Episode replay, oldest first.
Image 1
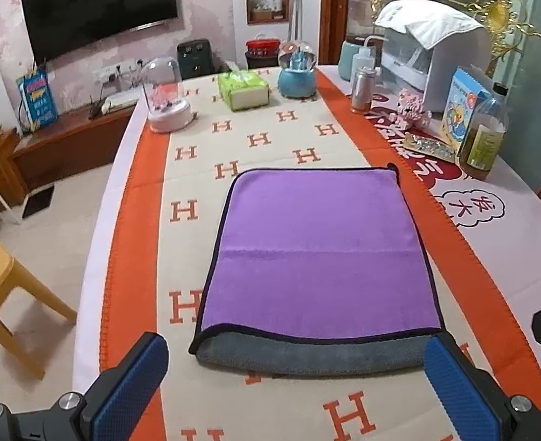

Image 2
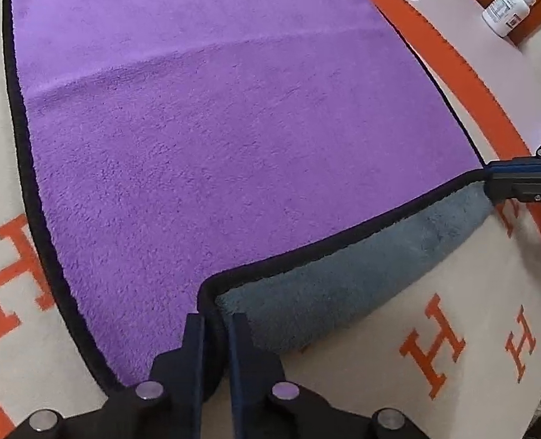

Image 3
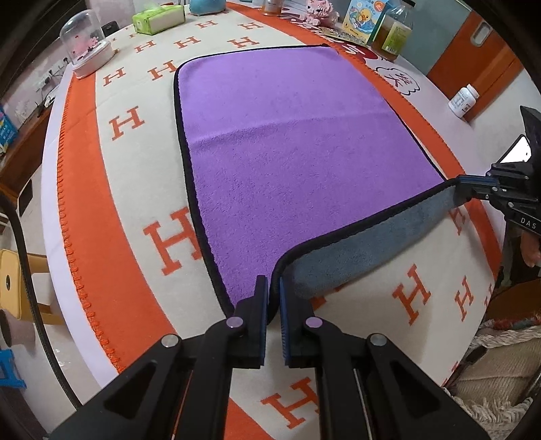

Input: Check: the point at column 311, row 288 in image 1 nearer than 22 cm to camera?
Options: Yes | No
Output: No
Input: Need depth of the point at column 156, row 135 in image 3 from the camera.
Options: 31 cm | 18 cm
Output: 18 cm
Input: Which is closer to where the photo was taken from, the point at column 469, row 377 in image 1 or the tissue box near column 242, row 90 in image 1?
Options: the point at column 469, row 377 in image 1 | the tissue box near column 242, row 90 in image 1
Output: the point at column 469, row 377 in image 1
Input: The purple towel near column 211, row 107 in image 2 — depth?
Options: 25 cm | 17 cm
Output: 17 cm
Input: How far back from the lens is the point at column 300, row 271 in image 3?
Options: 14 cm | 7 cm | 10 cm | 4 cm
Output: 14 cm
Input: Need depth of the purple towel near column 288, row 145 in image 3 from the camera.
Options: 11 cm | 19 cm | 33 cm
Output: 19 cm
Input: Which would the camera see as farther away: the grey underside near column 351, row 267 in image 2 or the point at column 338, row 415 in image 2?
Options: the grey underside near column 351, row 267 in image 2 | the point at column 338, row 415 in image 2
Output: the grey underside near column 351, row 267 in image 2
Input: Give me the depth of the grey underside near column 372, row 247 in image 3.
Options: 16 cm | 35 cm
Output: 16 cm
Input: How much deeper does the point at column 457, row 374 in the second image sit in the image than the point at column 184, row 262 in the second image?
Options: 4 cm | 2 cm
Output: 4 cm
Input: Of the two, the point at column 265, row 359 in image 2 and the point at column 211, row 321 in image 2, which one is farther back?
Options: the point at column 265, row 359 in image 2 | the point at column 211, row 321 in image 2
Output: the point at column 211, row 321 in image 2
